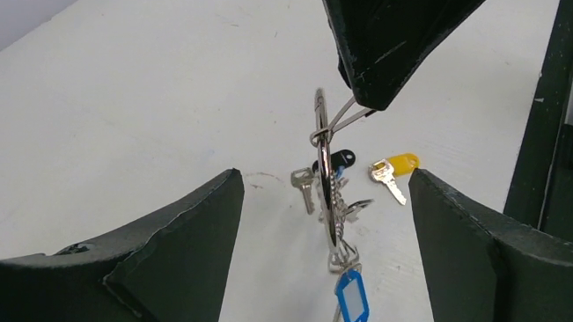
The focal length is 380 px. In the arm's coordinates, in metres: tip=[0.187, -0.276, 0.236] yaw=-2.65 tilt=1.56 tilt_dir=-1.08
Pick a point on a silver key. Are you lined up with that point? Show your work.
Silver key: at (380, 171)
Going straight down, the gripper lands at: (342, 318)
Gap right in the picture: about 0.041 m
Gap up in the picture: about 0.138 m
Picture right, in the arm's axes = (cos(yaw), sin(yaw)) = (cos(-2.65), sin(-2.65)) = (-0.882, -0.472)
Picture up, in the arm's axes = (-sin(yaw), cos(yaw)) = (0.472, -0.882)
Move = gap right * picture right + gap up * picture up = 0.041 * (-0.882, -0.472) + 0.138 * (0.472, -0.882) = (0.029, -0.141) m
Target = tip + move = (0.187, -0.276) + (0.029, -0.141) = (0.216, -0.417) m
Length of the move = sqrt(0.029^2 + (-0.141)^2) = 0.144 m
Lined up (within 0.02 m)? 0.144 >= 0.02, so no
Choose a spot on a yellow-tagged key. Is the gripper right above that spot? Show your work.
Yellow-tagged key: at (403, 162)
Going straight down, the gripper lands at: (342, 318)
Gap right in the picture: about 0.066 m
Gap up in the picture: about 0.151 m
Picture right, in the arm's axes = (cos(yaw), sin(yaw)) = (cos(-2.65), sin(-2.65)) = (-0.882, -0.472)
Picture up, in the arm's axes = (-sin(yaw), cos(yaw)) = (0.472, -0.882)
Move = gap right * picture right + gap up * picture up = 0.066 * (-0.882, -0.472) + 0.151 * (0.472, -0.882) = (0.013, -0.164) m
Target = tip + move = (0.187, -0.276) + (0.013, -0.164) = (0.200, -0.440) m
Length of the move = sqrt(0.013^2 + (-0.164)^2) = 0.165 m
Lined up (within 0.02 m)? 0.165 >= 0.02, so no
